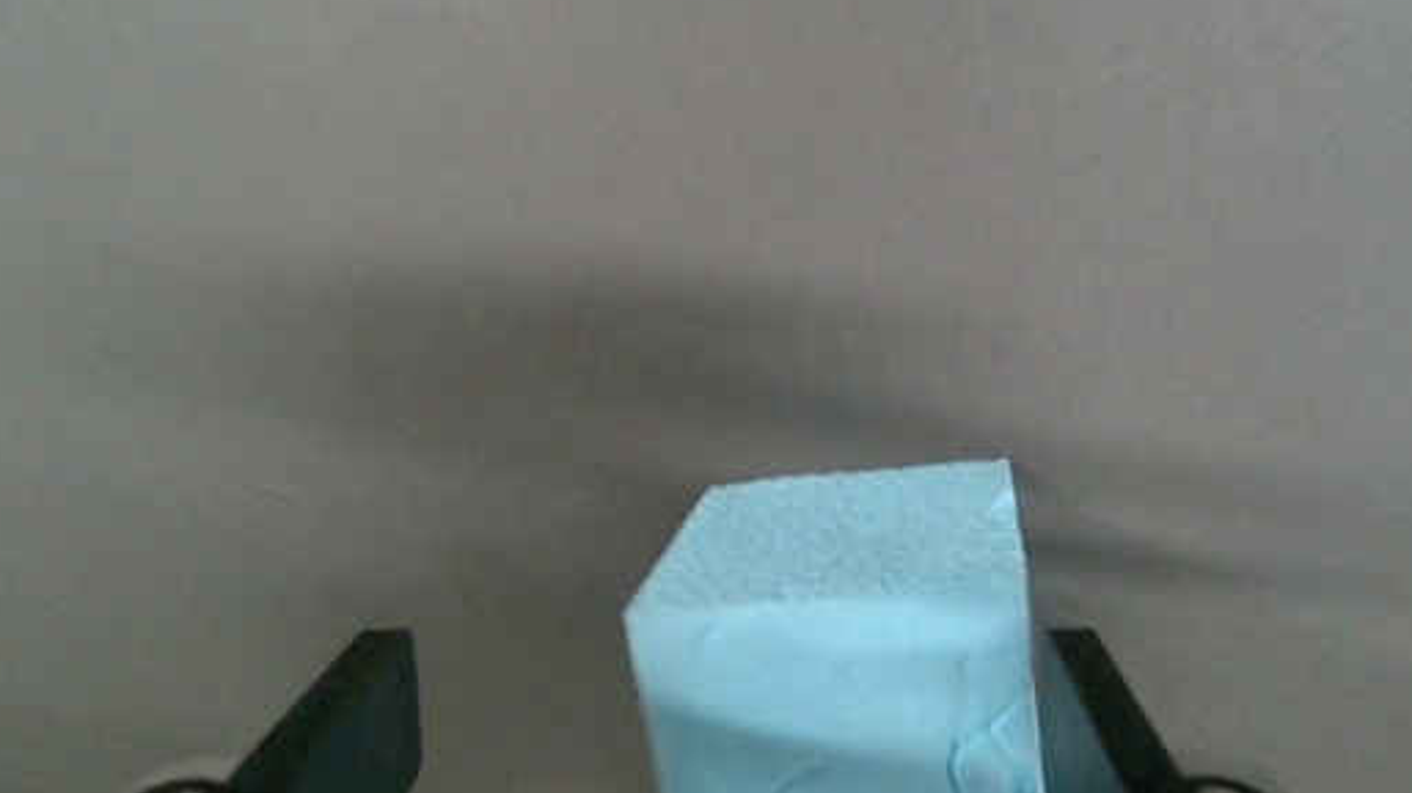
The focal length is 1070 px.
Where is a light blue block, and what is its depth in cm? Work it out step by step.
Location: (829, 629)
Edge pixels: (650, 734), (1033, 698)
Apparent size = √((1033 − 650)² + (734 − 698)²) = 385 px
True size ≈ 5.2 cm
Distance = focal length × true size / apparent size = 1070 × 5.2 / 385 = 14.5 cm
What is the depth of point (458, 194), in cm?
20.9
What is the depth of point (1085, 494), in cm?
20.0
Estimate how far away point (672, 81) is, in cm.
20.0
